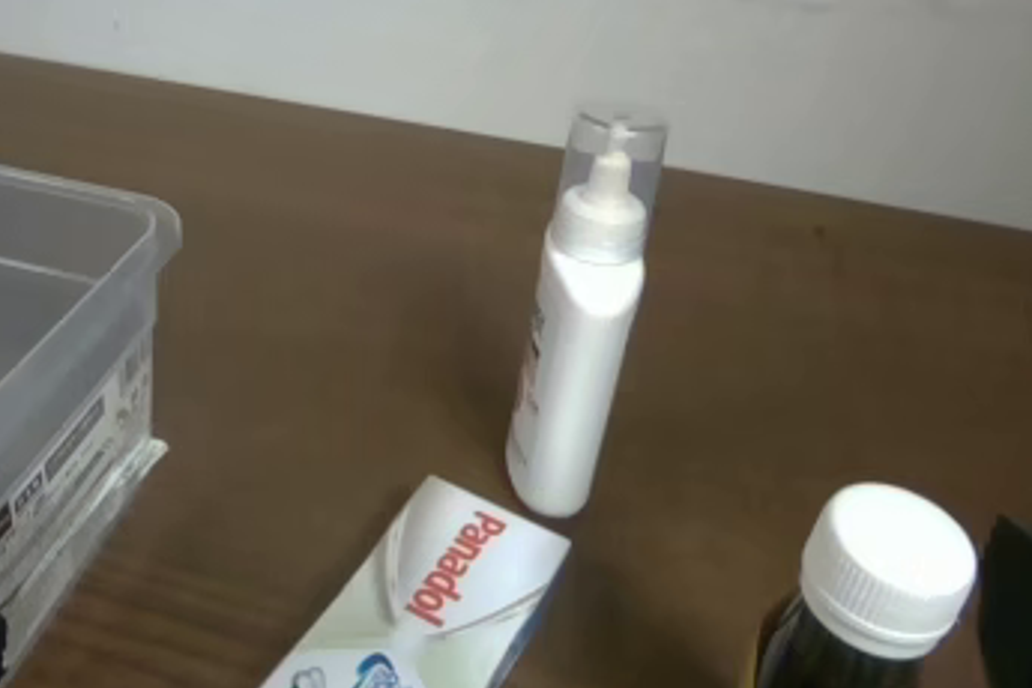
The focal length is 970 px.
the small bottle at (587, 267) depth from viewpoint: 0.301 m
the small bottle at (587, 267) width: 0.030 m
